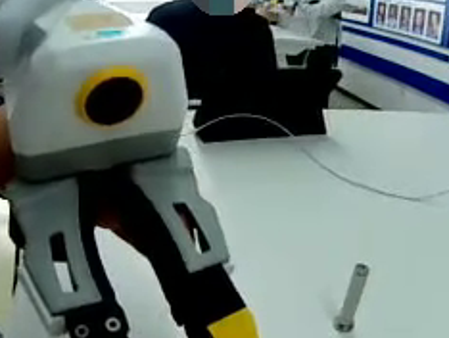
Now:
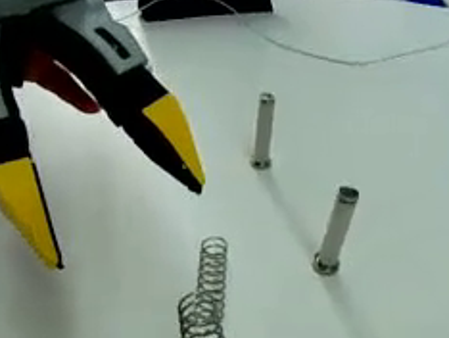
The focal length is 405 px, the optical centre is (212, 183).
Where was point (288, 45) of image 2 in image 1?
[349, 177]
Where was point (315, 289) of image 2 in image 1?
out of view
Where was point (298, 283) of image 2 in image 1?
out of view
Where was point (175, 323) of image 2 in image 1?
out of view
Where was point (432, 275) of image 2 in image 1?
out of view
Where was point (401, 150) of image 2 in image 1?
out of view
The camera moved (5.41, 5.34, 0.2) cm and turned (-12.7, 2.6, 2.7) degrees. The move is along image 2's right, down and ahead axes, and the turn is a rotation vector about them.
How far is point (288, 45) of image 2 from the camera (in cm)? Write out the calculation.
In image 1: (349, 177)
Lens distortion: too large to triangulate
Estimated depth: about 52.5 cm
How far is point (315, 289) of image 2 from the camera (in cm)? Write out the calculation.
In image 1: out of view, so can't triangulate
Estimated depth: about 22.1 cm
